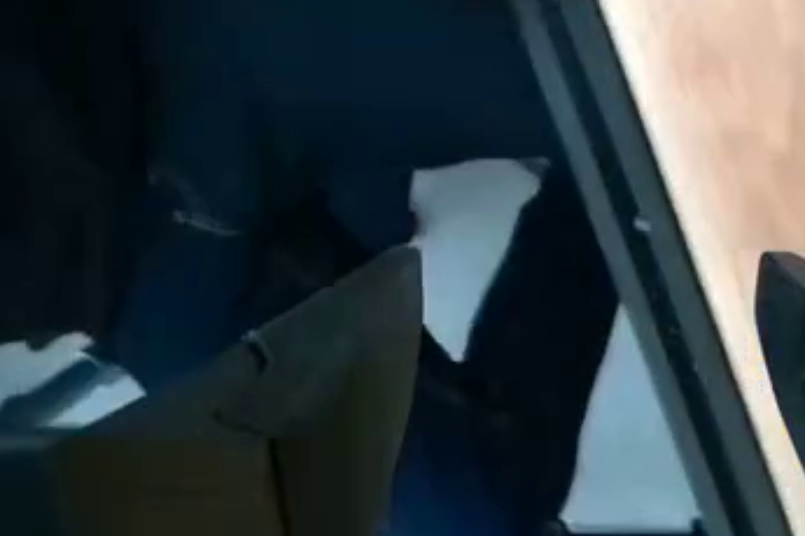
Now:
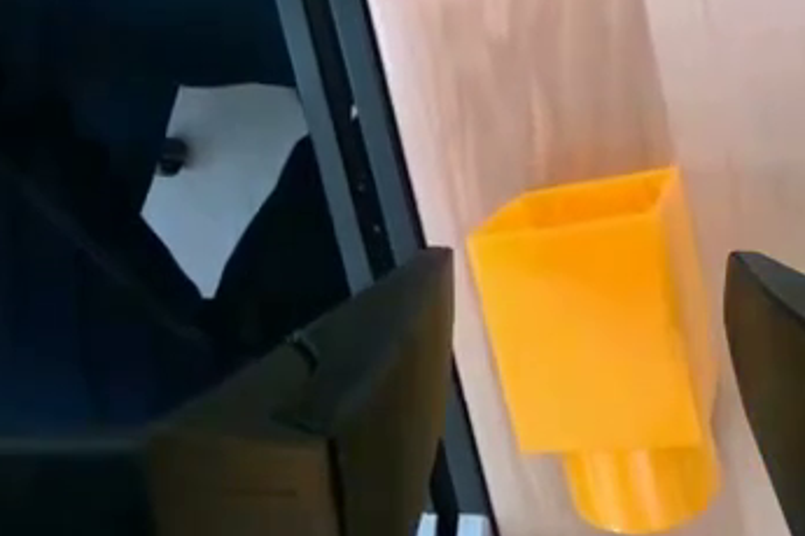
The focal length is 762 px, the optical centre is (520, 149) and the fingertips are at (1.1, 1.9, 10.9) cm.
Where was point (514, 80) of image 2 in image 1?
[800, 191]
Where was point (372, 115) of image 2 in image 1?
[660, 230]
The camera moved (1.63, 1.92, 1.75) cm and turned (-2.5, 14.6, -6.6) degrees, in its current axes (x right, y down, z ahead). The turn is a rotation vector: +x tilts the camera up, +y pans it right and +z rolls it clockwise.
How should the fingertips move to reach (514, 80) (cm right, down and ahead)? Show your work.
Match in image 1: (800, 191)
Lens distortion: small
With the camera's turn undone = (800, 191) rotated by (2.5, -14.6, 6.6) degrees = (590, 175)
Shift in y = 175 − 80 = 95 px
Pixels from centre = 175 − 149 = 26 px
Depth = (focal length × move down − pixels from centre × move ahead) / shift = (762 × 1.92 − 26 × 1.75) / 95 = (1463.04 − 45.5) / 95 = 1417.54 / 95 = 14.9 cm
Right of the camera = (x − centre x) × depth / focal length = (514 − 520) × 14.9 / 762 = -0.1 cm
Down from the camera = (y − centre y) × depth / focal length = (80 − 149) × 14.9 / 762 = -1.3 cm
From the fingertips = (right, down, depth) − fingertips = (-0.1, -1.3, 14.9) − (1.1, 1.9, 10.9) = (-1.2, -3.2, 4.0) cm
Between the fingers? no
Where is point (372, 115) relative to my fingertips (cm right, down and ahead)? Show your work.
Match in image 1: (660, 230)
Lens distortion: small
With the camera's turn undone = (660, 230) rotated by (2.5, -14.6, 6.6) degrees = (456, 200)
Shift in y = 200 − 115 = 85 px
Pixels from centre = 200 − 149 = 51 px
Depth = (focal length × move down − pixels from centre × move ahead) / shift = (762 × 1.92 − 51 × 1.75) / 85 = (1463.04 − 89.25) / 85 = 1373.79 / 85 = 16.2 cm
Right of the camera = (x − centre x) × depth / focal length = (372 − 520) × 16.2 / 762 = -3.1 cm
Down from the camera = (y − centre y) × depth / focal length = (115 − 149) × 16.2 / 762 = -0.7 cm
From the fingertips = (right, down, depth) − fingertips = (-3.1, -0.7, 16.2) − (1.1, 1.9, 10.9) = (-4.2, -2.6, 5.3) cm
Between the fingers? no
